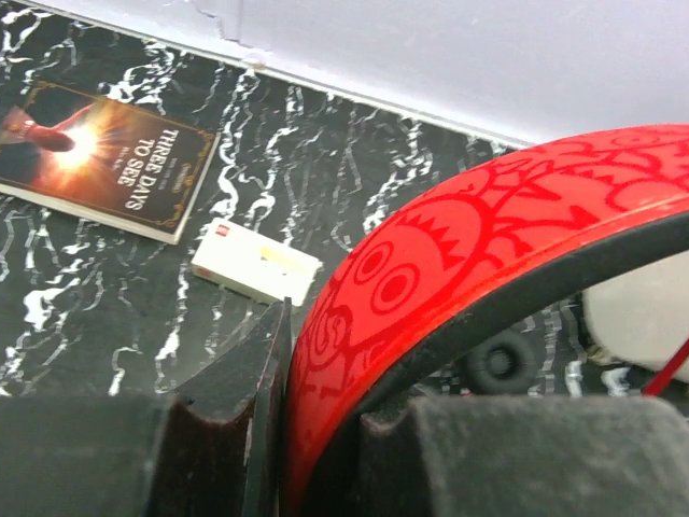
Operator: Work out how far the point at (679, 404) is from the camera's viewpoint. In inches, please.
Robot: about 21.5in
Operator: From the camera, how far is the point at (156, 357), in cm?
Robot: about 41.9cm
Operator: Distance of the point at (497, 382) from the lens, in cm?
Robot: about 42.9cm
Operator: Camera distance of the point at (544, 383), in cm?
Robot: about 51.3cm
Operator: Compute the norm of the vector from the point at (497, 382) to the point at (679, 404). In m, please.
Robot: about 0.274m
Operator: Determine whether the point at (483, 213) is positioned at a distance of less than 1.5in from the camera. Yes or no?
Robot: no
